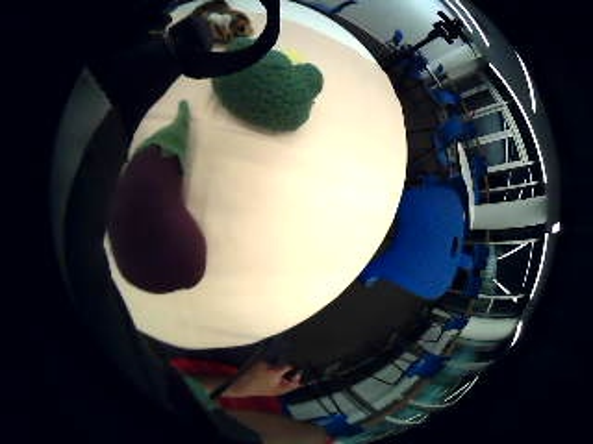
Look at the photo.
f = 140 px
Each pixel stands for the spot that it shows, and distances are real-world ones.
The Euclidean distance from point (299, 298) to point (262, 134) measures 251 millimeters.
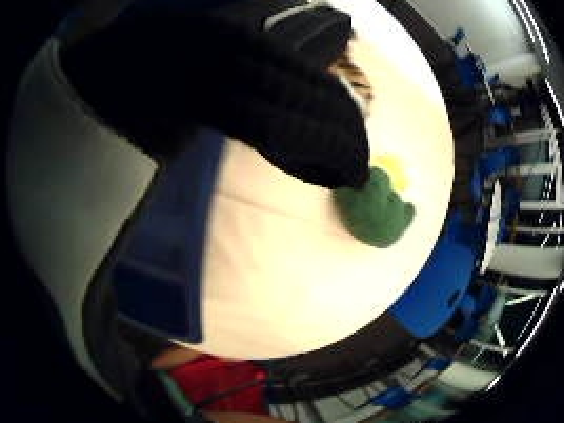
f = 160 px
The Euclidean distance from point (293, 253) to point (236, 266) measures 94 millimeters.
